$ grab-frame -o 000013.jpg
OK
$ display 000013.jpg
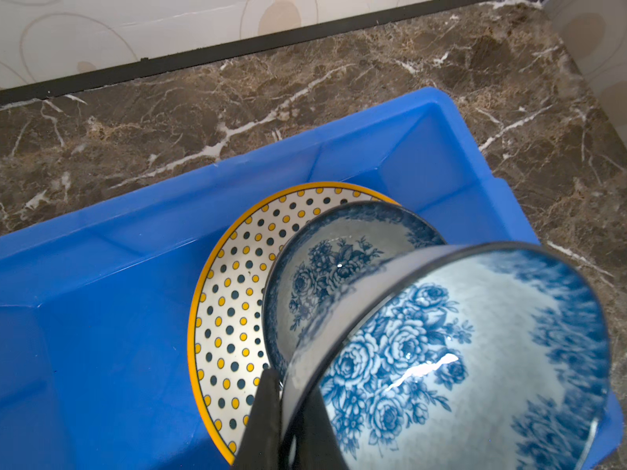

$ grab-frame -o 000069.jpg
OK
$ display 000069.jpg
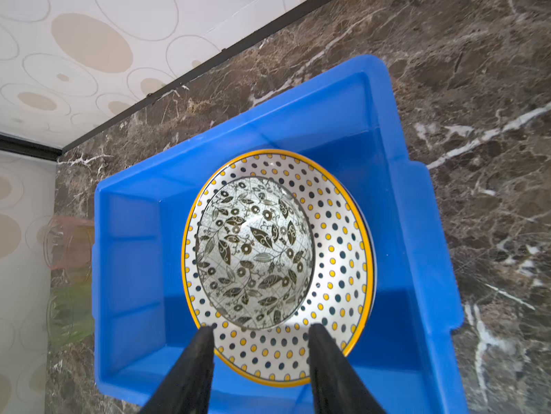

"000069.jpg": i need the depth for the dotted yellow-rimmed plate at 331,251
8.6 in
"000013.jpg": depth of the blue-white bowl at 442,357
5.3 in
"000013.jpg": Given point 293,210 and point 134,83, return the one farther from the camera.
point 134,83
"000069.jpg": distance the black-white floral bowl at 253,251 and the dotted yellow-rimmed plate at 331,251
3.0 in
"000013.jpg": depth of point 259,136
10.7 in
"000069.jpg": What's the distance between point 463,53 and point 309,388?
12.2 in
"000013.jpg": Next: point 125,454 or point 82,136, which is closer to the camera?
point 125,454
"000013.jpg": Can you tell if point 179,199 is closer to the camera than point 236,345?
yes
